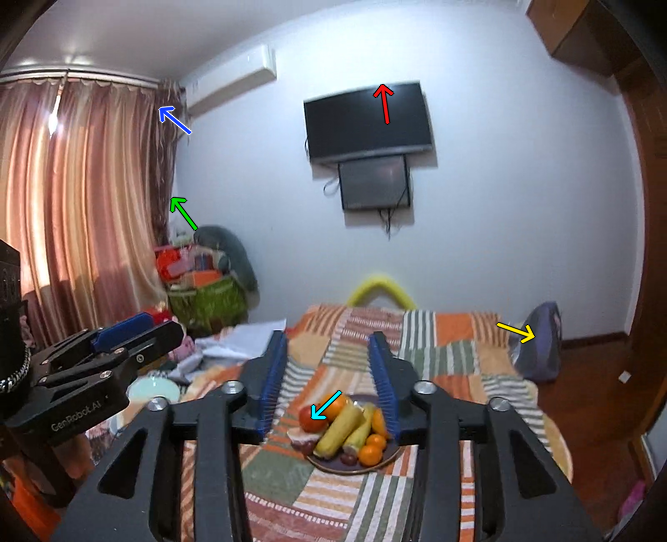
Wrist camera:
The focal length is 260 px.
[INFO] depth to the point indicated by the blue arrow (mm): 1565
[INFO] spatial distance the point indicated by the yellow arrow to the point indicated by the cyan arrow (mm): 1406
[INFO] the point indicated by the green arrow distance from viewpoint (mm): 1936
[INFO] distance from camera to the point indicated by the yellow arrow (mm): 1105
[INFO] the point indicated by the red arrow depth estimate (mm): 1167
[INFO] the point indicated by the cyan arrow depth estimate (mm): 389
